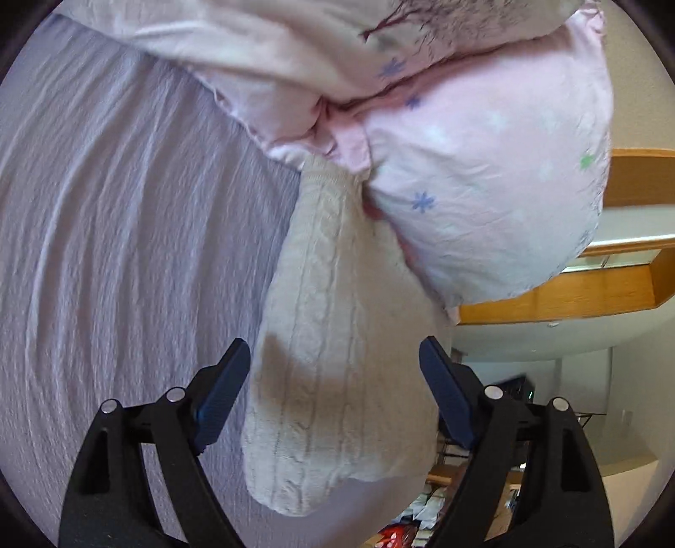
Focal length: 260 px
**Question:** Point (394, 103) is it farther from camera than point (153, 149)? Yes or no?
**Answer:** Yes.

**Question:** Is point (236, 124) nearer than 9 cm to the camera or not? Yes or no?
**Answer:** No.

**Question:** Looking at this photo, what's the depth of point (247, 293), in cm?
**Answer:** 22.0 cm.

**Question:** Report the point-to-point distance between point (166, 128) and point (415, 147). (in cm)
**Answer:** 20.6 cm.

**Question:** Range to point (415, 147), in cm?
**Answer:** 18.5 cm.

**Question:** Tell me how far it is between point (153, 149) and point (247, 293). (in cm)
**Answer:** 15.0 cm.

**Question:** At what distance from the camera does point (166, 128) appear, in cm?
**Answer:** 14.9 cm.

